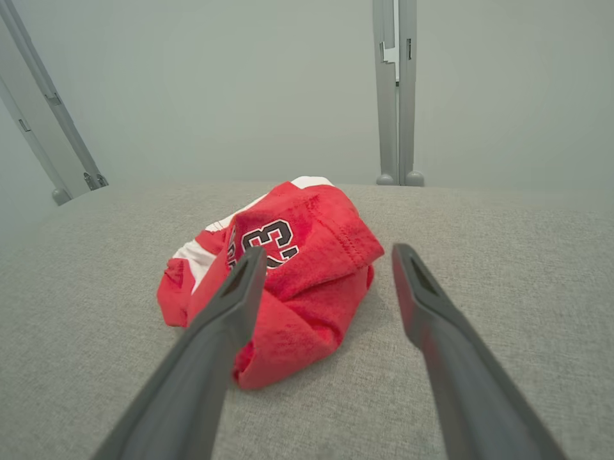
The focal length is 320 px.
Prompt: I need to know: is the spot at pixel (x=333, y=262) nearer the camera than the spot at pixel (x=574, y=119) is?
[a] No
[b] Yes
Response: b

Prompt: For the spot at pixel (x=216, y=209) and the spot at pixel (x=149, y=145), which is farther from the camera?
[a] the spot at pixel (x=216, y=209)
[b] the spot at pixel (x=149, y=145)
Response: b

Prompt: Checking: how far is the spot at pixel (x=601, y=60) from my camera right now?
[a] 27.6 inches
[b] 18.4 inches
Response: b

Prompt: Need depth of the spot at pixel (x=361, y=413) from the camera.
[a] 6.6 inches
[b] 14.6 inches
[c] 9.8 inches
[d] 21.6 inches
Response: a

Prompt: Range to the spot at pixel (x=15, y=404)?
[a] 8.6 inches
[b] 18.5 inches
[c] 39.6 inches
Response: a

